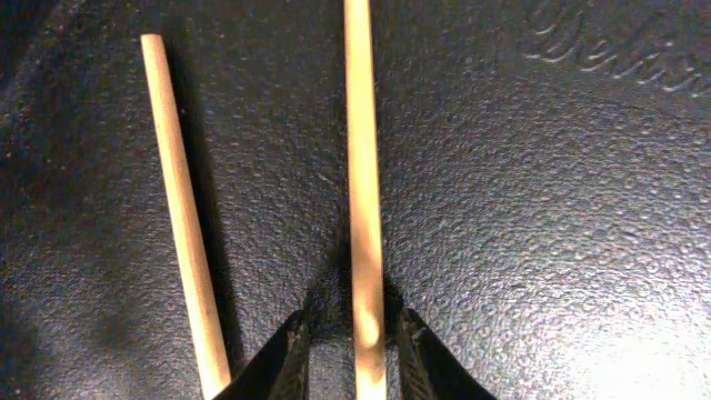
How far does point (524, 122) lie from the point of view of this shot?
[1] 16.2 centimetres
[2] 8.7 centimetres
2
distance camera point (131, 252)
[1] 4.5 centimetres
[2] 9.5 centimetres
2
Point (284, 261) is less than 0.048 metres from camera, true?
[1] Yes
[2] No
2
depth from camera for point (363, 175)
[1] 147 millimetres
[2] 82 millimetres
2
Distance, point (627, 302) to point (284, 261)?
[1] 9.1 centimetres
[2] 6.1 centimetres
1
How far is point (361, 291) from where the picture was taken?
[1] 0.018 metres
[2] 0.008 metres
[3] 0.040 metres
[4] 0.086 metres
4
